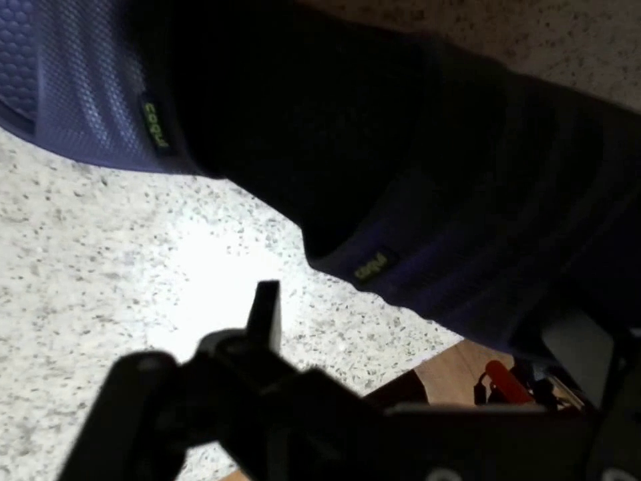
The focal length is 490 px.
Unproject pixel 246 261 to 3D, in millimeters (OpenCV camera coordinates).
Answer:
(-47, 13, 310)

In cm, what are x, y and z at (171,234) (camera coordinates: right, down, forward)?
(-9.1, -0.3, 29.8)

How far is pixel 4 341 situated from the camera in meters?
0.300

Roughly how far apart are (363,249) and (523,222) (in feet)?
0.162

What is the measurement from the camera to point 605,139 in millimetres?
145

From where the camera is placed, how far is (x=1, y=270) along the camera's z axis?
287mm

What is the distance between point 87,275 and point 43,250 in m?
0.028

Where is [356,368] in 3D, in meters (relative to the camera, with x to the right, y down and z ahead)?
(0.025, 0.090, 0.344)

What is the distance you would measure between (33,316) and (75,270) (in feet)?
0.130

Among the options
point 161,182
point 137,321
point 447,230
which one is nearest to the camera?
point 447,230

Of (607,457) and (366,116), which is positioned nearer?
(607,457)

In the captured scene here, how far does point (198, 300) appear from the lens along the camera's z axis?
313mm

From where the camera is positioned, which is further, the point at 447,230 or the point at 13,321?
the point at 13,321

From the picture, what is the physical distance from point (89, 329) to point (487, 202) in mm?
261

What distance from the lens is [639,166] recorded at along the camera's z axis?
5.57 inches

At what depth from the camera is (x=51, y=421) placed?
1.051ft

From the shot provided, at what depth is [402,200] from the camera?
0.152 m

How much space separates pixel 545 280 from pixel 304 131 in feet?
0.306

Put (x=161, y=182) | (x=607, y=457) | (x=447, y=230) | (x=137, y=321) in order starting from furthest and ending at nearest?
(x=137, y=321)
(x=161, y=182)
(x=447, y=230)
(x=607, y=457)

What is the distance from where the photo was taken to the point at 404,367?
35.0cm

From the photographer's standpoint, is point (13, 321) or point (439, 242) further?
point (13, 321)

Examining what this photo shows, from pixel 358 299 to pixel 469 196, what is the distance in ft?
0.622

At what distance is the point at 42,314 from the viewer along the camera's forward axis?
0.980 ft
